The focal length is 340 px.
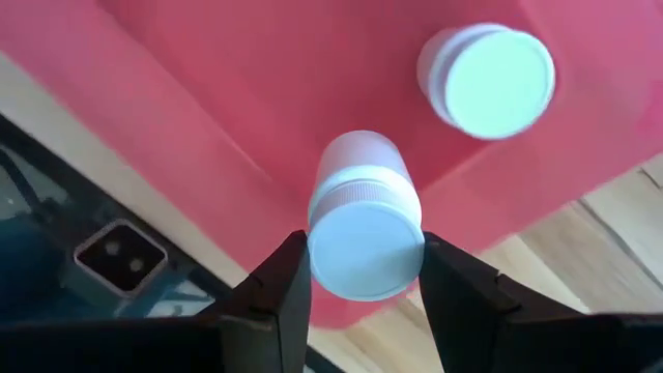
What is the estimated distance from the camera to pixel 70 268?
7.89 inches

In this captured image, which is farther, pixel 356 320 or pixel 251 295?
pixel 356 320

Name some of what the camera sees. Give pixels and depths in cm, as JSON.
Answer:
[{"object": "white pill bottle", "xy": [362, 177], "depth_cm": 10.9}, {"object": "tray floor", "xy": [268, 93], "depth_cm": 19.8}]

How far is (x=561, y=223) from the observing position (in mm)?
208

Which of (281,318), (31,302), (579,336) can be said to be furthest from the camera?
(31,302)

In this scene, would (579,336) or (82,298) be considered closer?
(579,336)

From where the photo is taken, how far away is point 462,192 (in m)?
0.192

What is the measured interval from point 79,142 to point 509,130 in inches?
10.30

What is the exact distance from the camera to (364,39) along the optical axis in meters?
0.180

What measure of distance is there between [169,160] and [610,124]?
202mm

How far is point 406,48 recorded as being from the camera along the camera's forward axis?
0.586ft

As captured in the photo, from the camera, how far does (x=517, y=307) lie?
60mm

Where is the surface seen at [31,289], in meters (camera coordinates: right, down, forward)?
(-0.191, 0.065, 0.207)

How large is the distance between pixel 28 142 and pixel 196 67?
0.140 metres

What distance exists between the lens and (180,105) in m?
0.203

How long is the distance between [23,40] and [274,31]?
0.359 feet

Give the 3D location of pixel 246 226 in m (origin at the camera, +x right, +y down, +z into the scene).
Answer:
(-0.053, 0.024, 0.196)

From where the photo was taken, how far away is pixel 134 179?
23.2cm
